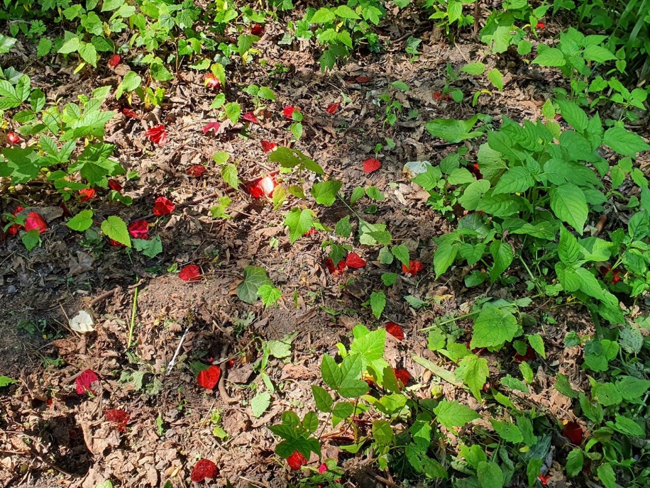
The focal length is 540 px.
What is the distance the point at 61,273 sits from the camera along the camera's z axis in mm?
2457

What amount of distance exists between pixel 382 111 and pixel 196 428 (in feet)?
6.89

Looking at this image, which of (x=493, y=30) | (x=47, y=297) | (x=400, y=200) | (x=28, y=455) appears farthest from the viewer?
(x=493, y=30)

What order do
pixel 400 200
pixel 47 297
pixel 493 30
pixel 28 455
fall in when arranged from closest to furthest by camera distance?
pixel 28 455, pixel 47 297, pixel 400 200, pixel 493 30

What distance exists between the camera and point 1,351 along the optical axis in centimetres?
218

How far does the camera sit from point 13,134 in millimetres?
2806

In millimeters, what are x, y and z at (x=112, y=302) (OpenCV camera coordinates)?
(-961, 264, 2396)

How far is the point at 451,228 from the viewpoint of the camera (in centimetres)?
280

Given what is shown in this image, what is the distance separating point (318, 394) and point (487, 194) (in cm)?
124

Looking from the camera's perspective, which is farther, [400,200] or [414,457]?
[400,200]

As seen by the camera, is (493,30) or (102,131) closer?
(102,131)

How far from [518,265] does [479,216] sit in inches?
12.0

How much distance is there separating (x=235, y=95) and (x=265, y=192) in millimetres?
782

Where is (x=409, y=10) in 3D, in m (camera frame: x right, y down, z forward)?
(0.58, -1.61, 3.78)

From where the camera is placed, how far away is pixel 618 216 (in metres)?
2.96

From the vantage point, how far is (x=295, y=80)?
3.40 meters

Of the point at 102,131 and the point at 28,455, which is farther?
the point at 102,131

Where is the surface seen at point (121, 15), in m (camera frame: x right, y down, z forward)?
(-1.25, -1.39, 3.26)

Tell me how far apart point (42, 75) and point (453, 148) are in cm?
249

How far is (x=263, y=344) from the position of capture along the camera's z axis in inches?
92.9

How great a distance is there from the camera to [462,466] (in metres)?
2.08

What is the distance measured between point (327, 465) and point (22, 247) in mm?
1715

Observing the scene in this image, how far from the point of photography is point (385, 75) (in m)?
3.48
